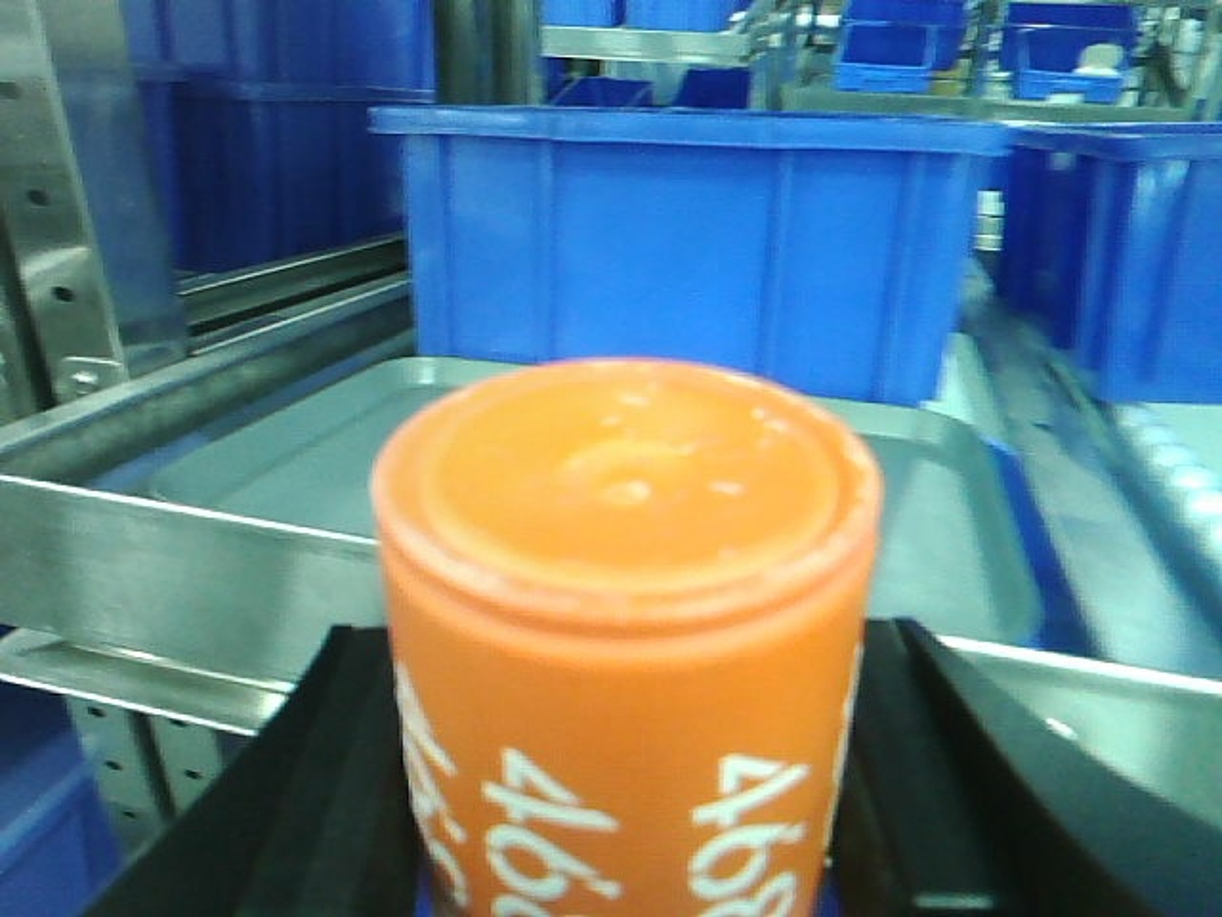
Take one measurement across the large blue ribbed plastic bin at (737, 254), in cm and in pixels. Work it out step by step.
Physical size ≈ 32.5 cm
Edge pixels: (411, 244), (964, 262)
Apparent size = sqrt((964 - 411)^2 + (262 - 244)^2) = 553 px
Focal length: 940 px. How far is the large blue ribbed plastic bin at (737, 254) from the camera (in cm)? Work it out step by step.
Distance from the camera = focal length * physical size / apparent size = 940 * 32.5 / 553 = 55.2 cm
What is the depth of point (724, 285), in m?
0.554
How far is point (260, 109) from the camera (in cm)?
85.4
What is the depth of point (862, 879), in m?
0.086
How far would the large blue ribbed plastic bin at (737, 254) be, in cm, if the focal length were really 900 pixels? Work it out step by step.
Distance from the camera = focal length * physical size / apparent size = 900 * 32.5 / 553 = 52.9 cm
